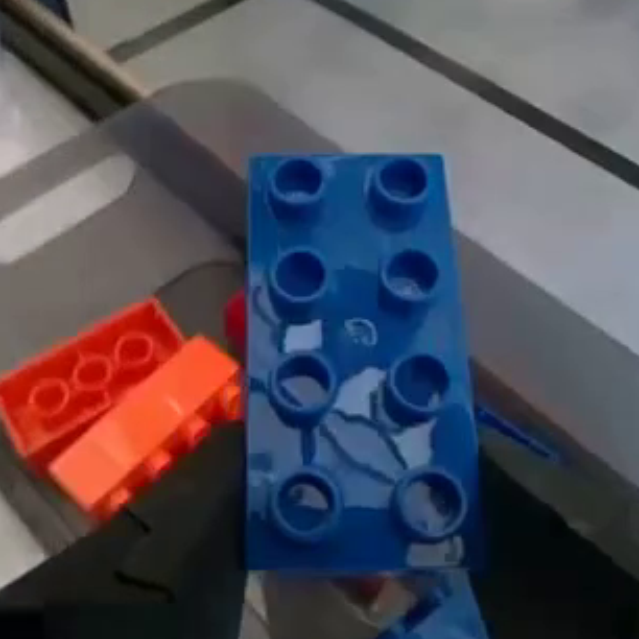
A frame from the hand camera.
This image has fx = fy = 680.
- To put a marker next to the orange blocks located at <111, 395> on the side farthest from the long blue block located at <353, 356>, should it go on the right or left of the orange blocks located at <111, 395> in the photo?
A) right
B) left
- B)
- If sunlight bounced off a mirror at the orange blocks located at <111, 395> and landed on the long blue block located at <353, 356>, which way in the frame would the reflected light travel, right or left?
A) left
B) right
- B)
